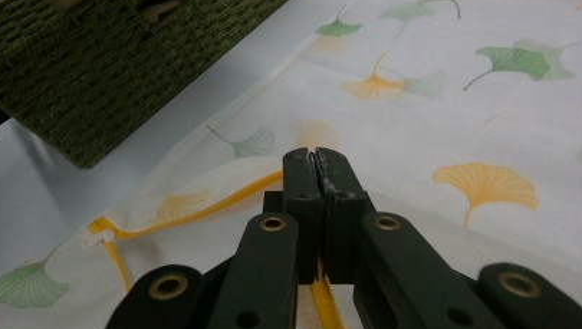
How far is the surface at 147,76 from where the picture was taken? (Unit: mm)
332 millimeters
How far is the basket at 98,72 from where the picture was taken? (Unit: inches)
11.8 inches
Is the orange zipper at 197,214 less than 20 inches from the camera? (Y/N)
Y
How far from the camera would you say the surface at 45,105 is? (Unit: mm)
281 millimeters
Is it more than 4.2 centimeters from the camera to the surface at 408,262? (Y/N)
Y
